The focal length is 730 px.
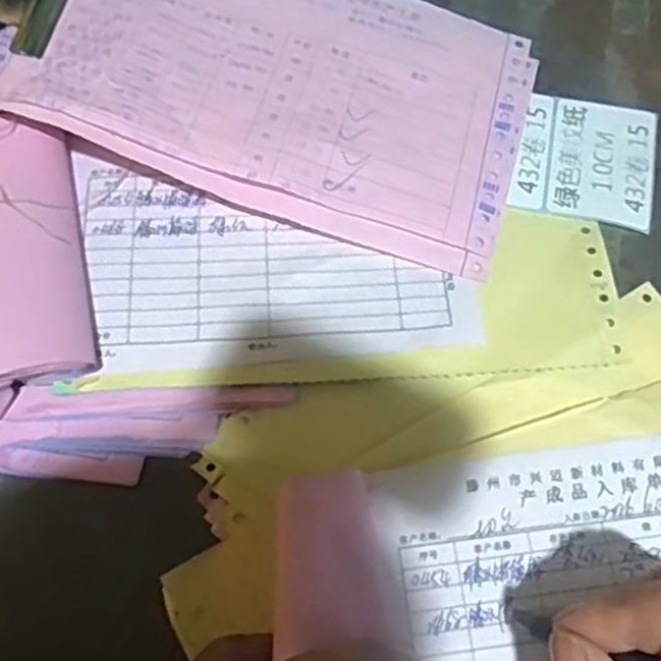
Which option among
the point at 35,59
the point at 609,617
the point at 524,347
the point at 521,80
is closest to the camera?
the point at 609,617

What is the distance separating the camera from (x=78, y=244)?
31.9 centimetres

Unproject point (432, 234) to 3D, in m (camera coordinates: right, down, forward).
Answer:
(0.047, -0.043, 0.330)

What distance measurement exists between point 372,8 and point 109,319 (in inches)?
8.18

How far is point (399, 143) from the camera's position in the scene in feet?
1.134

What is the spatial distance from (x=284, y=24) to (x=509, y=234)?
0.509 ft

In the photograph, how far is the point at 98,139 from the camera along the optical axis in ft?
1.056

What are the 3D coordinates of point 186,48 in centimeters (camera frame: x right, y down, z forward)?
(-6.6, -13.2, 35.6)

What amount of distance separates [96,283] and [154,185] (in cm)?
5.7

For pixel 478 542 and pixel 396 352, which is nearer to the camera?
pixel 478 542

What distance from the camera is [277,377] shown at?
0.304m

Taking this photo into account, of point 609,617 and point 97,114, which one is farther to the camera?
point 97,114

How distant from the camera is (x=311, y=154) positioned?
0.334m

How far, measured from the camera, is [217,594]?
10.62 inches

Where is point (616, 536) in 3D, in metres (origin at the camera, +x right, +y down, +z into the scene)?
(0.110, 0.079, 0.269)

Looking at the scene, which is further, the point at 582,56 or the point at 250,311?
the point at 582,56

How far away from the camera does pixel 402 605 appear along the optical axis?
260 millimetres

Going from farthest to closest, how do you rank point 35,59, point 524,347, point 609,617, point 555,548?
point 35,59, point 524,347, point 555,548, point 609,617

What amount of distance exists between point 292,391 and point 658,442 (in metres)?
0.150

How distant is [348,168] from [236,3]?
0.369ft

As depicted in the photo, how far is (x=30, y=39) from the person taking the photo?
1.128 ft

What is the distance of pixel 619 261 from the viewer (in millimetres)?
332

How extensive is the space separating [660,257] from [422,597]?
0.631 ft
